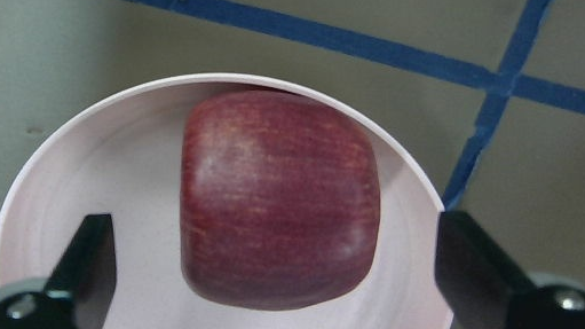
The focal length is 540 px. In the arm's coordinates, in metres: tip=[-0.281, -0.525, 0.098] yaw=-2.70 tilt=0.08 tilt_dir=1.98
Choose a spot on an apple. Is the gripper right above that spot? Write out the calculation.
Apple: pixel (279, 192)
Spot straight below the gripper: (273, 228)
Offset right in the picture ≈ 0.002 m
Offset up in the picture ≈ 0.010 m
Picture right, in the arm's axes = (cos(yaw), sin(yaw)) = (cos(-2.70), sin(-2.70)) = (-0.904, -0.427)
Picture up, in the arm's axes = (-sin(yaw), cos(yaw)) = (0.427, -0.904)
Move = offset right × picture right + offset up × picture up = 0.002 × (-0.904, -0.427) + 0.010 × (0.427, -0.904) = (0.002, -0.010) m
New position = tip + move = (-0.281, -0.525) + (0.002, -0.010) = (-0.279, -0.535) m
Length of the move = √(0.002² + (-0.010)²) = 0.010 m
Lined up (within 0.02 m)? 0.010 < 0.02, so yes
